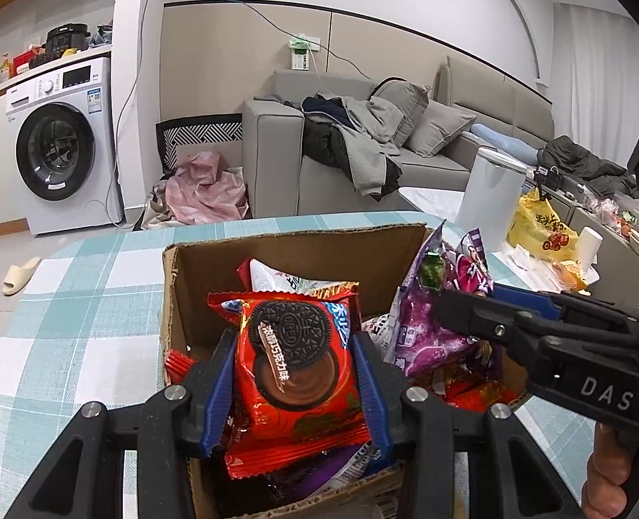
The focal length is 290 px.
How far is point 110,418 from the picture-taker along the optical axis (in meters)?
0.058

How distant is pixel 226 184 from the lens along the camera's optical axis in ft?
7.312

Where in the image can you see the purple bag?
[434, 327]

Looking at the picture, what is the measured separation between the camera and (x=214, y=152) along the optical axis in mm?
2388

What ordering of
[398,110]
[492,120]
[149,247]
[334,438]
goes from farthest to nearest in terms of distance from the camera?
[492,120]
[398,110]
[149,247]
[334,438]

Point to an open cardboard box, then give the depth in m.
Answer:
(295, 259), 0.276 m

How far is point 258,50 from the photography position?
204.6cm

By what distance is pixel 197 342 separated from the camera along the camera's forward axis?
0.290 metres

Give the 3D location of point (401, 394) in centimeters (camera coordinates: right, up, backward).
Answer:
(2.5, -3.9, -7.7)

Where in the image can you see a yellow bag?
(542, 229)

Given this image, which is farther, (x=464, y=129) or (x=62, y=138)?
(x=464, y=129)

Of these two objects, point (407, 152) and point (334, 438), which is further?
point (407, 152)

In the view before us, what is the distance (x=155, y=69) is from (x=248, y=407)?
2621 millimetres

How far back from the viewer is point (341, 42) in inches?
84.89

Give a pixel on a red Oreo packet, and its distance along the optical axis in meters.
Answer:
(297, 368), 0.100 meters

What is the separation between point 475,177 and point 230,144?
216.9 cm

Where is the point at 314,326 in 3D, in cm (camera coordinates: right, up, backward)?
(-0.2, -2.6, -11.1)

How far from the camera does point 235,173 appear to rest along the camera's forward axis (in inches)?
94.54

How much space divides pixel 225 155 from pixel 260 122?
3.539 ft

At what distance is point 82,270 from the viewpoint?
0.383 metres

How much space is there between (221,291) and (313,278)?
0.092 m
